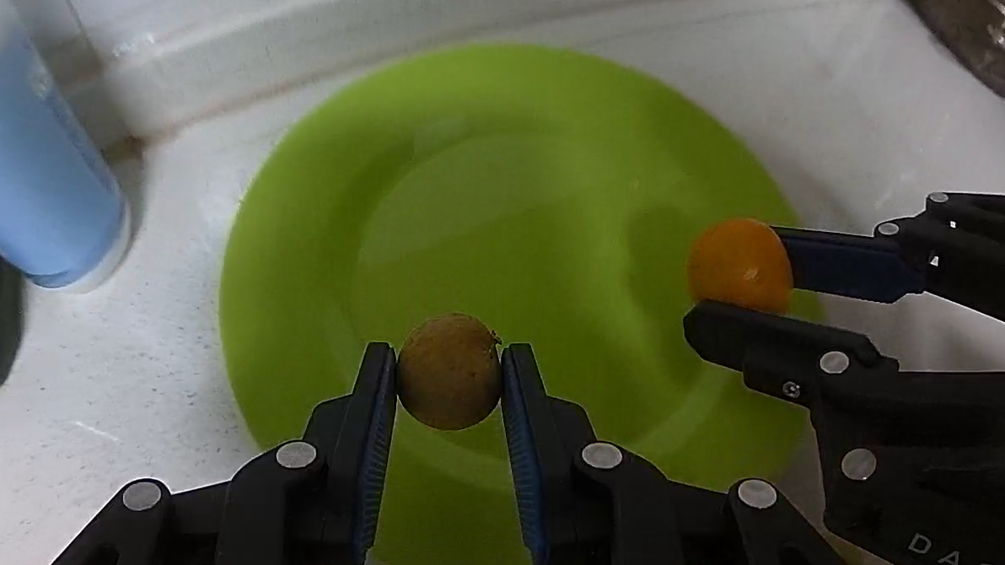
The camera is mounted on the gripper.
Query: In a frame centered on the dish soap bottle at pixel 24,185 with image x pointing right, is the x coordinate of the tan round fruit at pixel 446,363 negative or positive?
(A) negative (B) positive
Result: B
Query: After an up-down flip of the picture, where would the dish soap bottle at pixel 24,185 sit relative to the tan round fruit at pixel 446,363: left or right?
(A) right (B) left
Result: B
